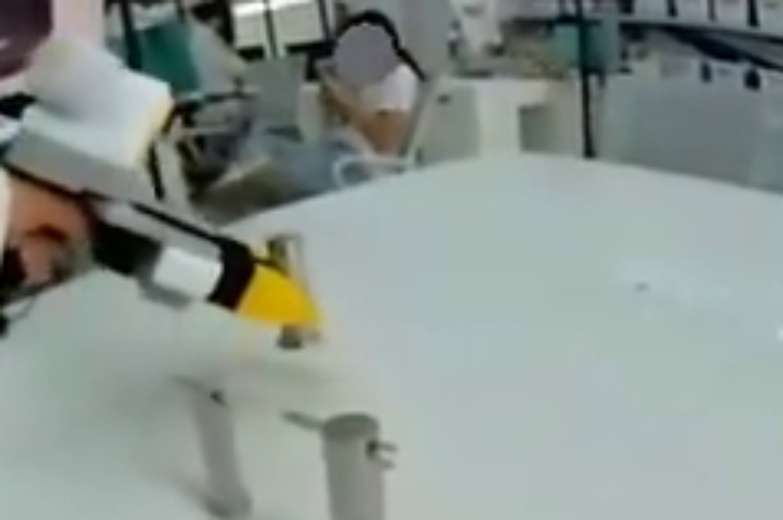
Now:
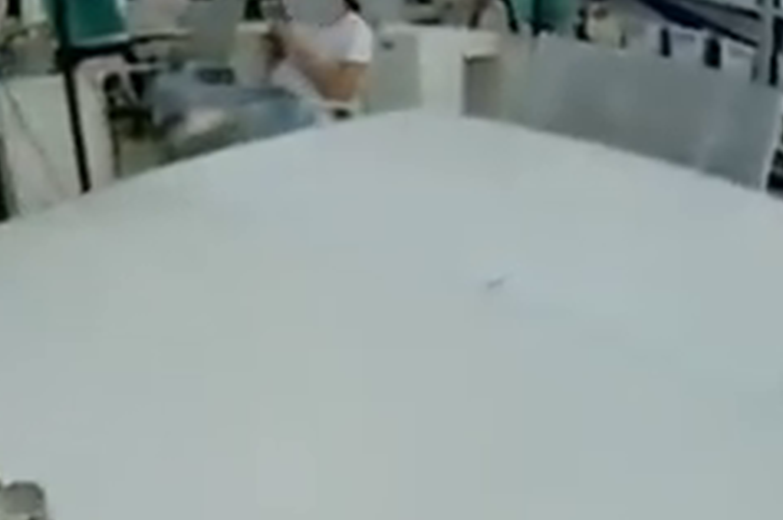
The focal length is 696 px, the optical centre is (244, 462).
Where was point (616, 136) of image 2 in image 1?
[692, 165]
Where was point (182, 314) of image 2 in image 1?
[364, 320]
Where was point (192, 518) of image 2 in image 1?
[447, 477]
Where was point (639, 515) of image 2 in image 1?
out of view
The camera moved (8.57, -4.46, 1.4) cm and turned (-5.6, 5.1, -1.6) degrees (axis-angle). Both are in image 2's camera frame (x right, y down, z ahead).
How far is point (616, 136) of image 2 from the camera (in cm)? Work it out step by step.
Same point in image 1: (692, 165)
Lens distortion: too large to triangulate
Depth ≈ 85.7 cm
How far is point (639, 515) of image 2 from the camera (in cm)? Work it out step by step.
Same point in image 1: out of view, so can't triangulate
Depth ≈ 26.9 cm
